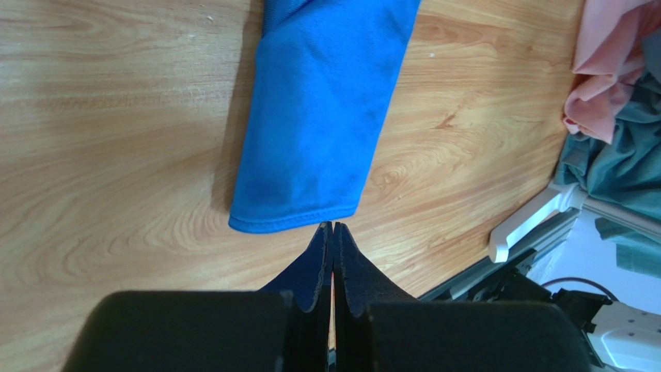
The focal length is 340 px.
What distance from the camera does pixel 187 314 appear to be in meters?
0.03

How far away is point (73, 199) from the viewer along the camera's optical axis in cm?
12.8

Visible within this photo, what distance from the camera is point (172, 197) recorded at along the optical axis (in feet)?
0.50

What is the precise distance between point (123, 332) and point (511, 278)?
0.57 meters

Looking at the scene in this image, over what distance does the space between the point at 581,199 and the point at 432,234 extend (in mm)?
291

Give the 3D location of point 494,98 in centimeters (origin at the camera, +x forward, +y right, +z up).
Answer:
(28.7, 13.7, 7.8)

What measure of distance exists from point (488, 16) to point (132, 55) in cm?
22.6

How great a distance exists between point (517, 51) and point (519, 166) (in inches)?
6.08

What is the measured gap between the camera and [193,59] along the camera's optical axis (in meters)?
0.13

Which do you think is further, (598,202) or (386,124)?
(598,202)

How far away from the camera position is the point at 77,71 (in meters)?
0.11

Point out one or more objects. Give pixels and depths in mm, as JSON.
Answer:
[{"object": "case", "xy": [318, 116], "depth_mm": 156}]

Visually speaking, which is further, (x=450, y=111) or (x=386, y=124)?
(x=450, y=111)

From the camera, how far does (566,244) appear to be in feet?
2.43

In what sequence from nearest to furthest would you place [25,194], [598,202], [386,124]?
[25,194] → [386,124] → [598,202]

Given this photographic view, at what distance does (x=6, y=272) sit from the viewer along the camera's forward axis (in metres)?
0.12

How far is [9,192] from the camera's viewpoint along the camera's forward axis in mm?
115

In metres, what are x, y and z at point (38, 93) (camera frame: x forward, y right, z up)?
(0.108, -0.097, 0.031)
